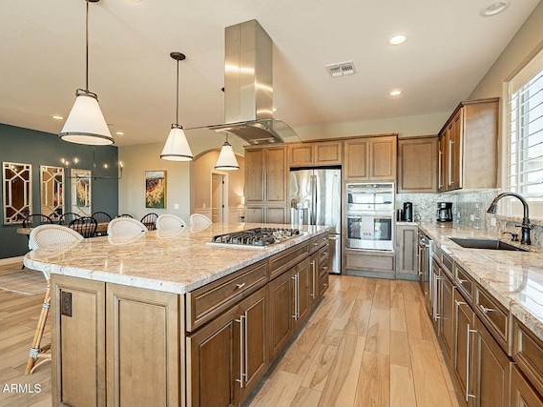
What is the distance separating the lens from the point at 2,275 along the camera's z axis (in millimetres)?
4637

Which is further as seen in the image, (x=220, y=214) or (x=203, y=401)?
(x=220, y=214)

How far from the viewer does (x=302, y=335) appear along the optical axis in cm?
256

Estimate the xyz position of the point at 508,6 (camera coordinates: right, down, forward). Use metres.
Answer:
(1.78, -1.48, 2.02)

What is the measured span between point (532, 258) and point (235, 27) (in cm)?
265

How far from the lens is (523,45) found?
2.25m

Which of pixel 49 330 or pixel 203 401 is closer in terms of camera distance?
pixel 203 401

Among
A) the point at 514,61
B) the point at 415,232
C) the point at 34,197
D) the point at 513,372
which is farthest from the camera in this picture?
the point at 34,197

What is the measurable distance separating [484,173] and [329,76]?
6.46 ft

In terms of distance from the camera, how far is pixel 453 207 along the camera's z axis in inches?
173

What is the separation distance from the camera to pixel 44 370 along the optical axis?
6.84ft

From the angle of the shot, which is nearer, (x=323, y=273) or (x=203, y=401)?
(x=203, y=401)

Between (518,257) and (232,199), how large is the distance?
8340 millimetres

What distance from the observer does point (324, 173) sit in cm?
469

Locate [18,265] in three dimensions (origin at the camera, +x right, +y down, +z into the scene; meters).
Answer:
(-4.89, 1.20, 5.42)

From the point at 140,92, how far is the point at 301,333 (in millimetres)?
3671

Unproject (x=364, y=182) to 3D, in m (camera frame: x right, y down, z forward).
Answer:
(1.54, -0.35, 4.50)

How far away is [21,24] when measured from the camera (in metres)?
2.34

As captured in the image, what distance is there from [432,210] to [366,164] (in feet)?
4.70

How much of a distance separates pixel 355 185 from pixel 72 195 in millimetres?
6329

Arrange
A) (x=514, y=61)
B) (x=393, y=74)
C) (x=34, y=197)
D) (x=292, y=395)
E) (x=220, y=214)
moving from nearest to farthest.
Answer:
(x=292, y=395) → (x=514, y=61) → (x=393, y=74) → (x=34, y=197) → (x=220, y=214)

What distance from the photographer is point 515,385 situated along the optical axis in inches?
35.5

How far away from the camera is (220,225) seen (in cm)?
368
